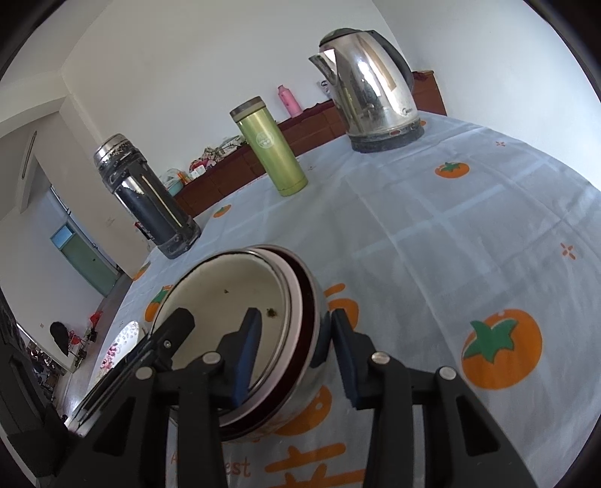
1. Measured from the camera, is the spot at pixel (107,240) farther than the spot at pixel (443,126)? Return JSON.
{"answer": true}
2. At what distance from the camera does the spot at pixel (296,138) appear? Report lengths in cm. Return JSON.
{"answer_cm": 186.6}
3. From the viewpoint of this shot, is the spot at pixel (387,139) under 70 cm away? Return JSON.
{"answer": true}
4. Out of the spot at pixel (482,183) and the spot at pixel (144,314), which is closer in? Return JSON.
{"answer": "spot at pixel (482,183)"}
